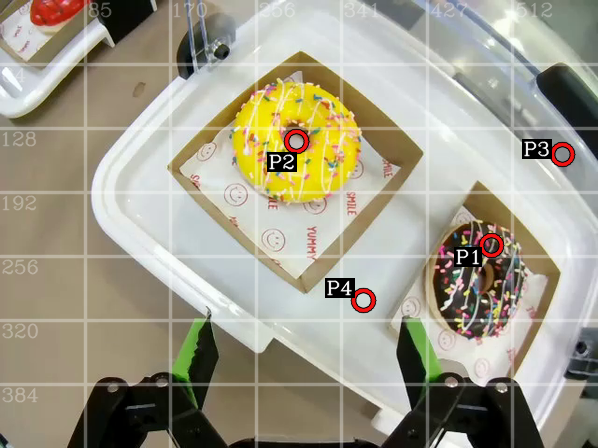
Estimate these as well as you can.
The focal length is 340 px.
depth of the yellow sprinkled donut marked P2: 25 centimetres
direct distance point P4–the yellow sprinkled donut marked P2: 13 centimetres
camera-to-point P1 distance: 23 centimetres
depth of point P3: 29 centimetres
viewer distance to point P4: 25 centimetres
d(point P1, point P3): 19 centimetres
